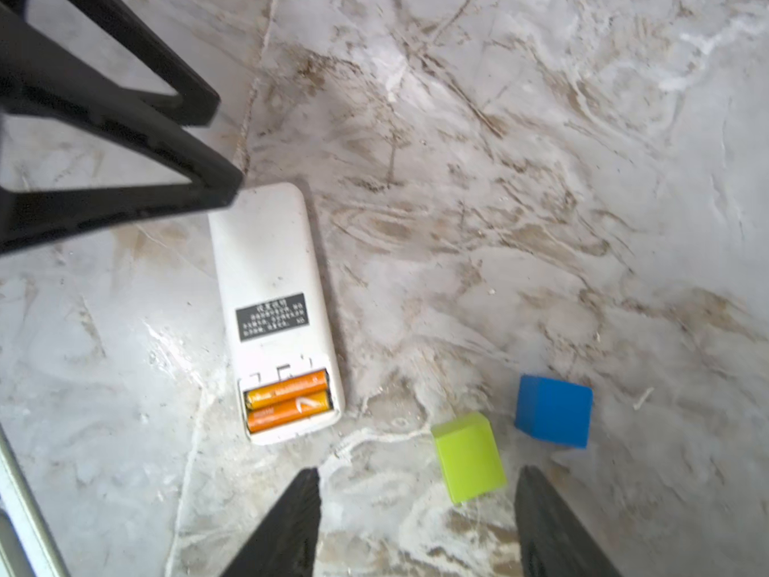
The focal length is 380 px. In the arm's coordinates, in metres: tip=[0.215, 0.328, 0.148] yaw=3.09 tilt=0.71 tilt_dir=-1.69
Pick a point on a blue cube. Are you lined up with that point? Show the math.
Blue cube: pixel (555, 404)
Going straight down, the gripper lands at: (402, 420)
Error right in the image ≈ 0.080 m
Error up in the image ≈ 0.010 m
Image right, in the arm's axes = (cos(yaw), sin(yaw)) = (cos(3.09), sin(3.09)) = (-0.999, 0.052)
Image up, in the arm's axes = (-sin(yaw), cos(yaw)) = (-0.052, -0.999)
Move = error right × image right + error up × image up = 0.080 × (-0.999, 0.052) + 0.010 × (-0.052, -0.999) = (-0.080, -0.006) m
Goal = tip + move = (0.215, 0.328) + (-0.080, -0.006) = (0.135, 0.322) m
Length of the move = √((-0.080)² + (-0.006)²) = 0.080 m
Lined up (within 0.02 m)? 0.080 ≥ 0.02, so no
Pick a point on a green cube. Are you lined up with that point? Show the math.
Green cube: pixel (468, 451)
Going straight down, the gripper lands at: (402, 420)
Error right in the image ≈ 0.033 m
Error up in the image ≈ -0.011 m
Image right, in the arm's axes = (cos(yaw), sin(yaw)) = (cos(3.09), sin(3.09)) = (-0.999, 0.052)
Image up, in the arm's axes = (-sin(yaw), cos(yaw)) = (-0.052, -0.999)
Move = error right × image right + error up × image up = 0.033 × (-0.999, 0.052) + (-0.011) × (-0.052, -0.999) = (-0.032, 0.013) m
Goal = tip + move = (0.215, 0.328) + (-0.032, 0.013) = (0.183, 0.341) m
Length of the move = √((-0.032)² + 0.013²) = 0.035 m
Lined up (within 0.02 m)? 0.035 ≥ 0.02, so no
